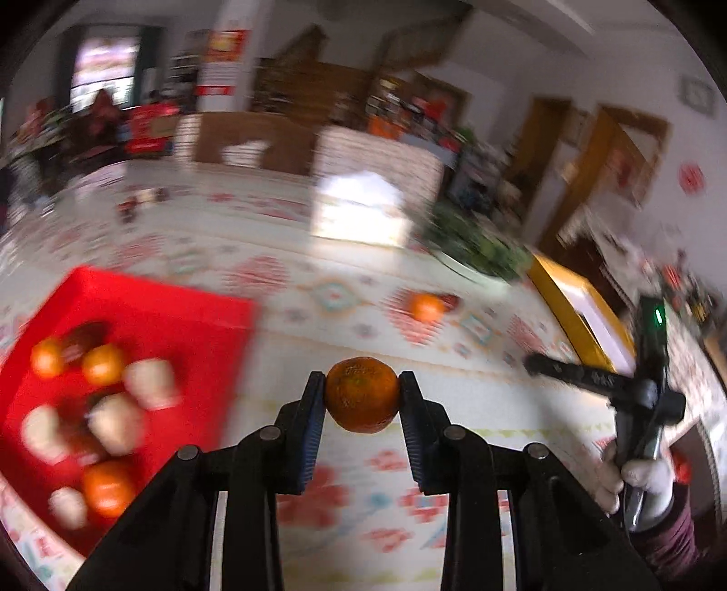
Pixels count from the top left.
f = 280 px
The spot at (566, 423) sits 24.7 cm from the camera.
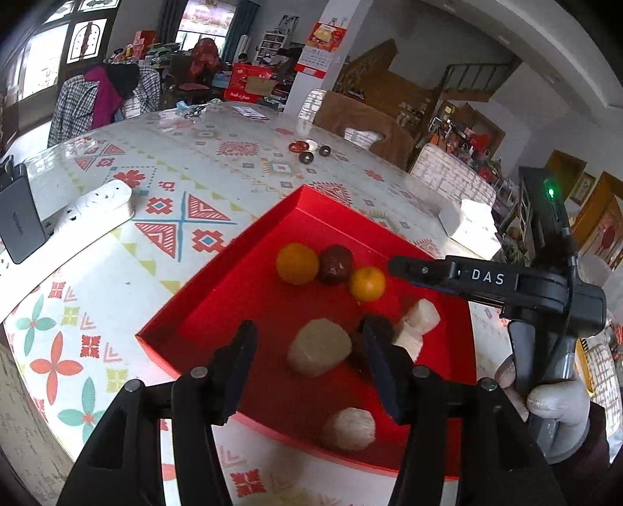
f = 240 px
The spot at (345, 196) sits 37.2 cm from the camera.
